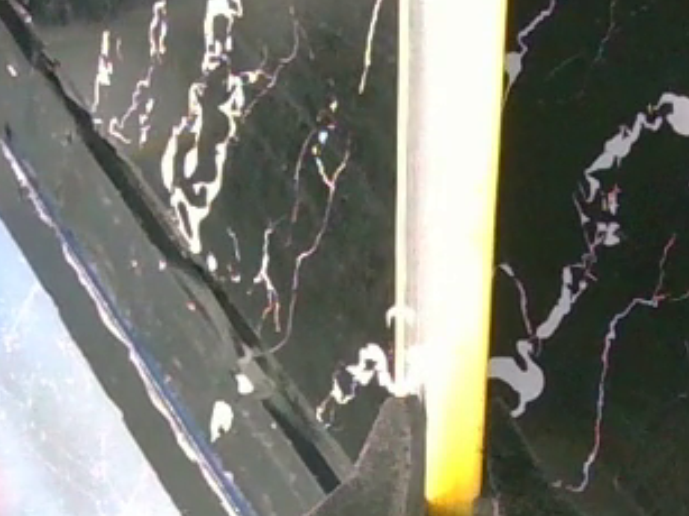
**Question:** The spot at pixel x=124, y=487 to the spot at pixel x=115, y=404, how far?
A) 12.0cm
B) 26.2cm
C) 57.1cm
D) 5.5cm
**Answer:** D

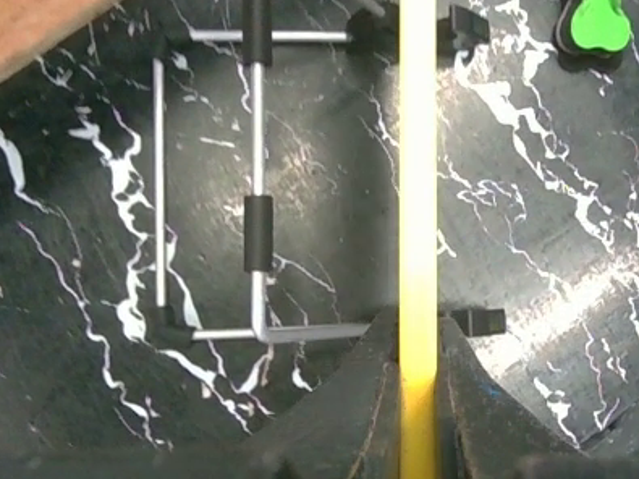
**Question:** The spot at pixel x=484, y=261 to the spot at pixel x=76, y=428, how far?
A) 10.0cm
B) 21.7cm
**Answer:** B

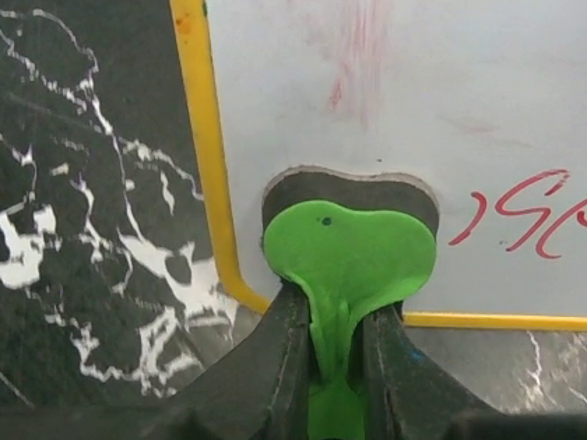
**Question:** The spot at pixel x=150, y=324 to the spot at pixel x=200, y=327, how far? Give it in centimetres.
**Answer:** 1.4cm

